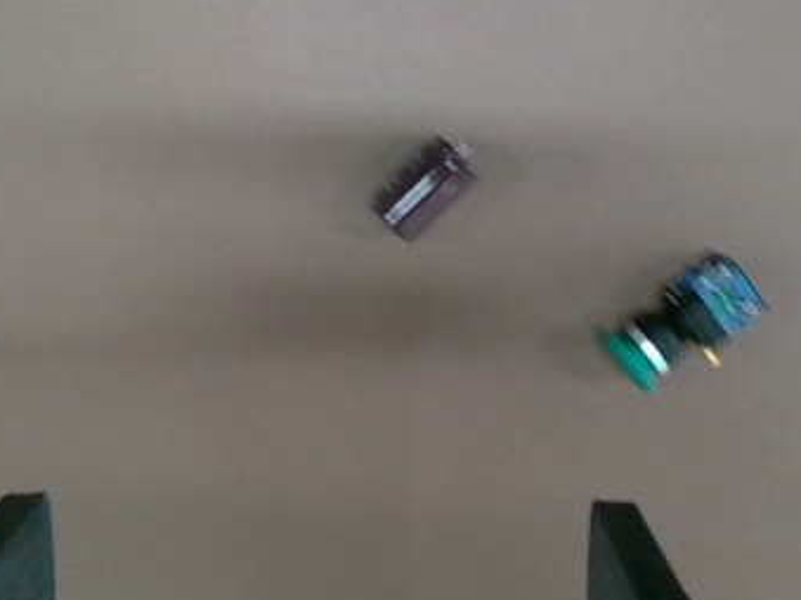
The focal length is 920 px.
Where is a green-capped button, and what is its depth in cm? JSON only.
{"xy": [684, 324], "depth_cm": 47.3}
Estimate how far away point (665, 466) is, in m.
0.507
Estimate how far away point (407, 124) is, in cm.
48.2
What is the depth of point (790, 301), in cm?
49.4
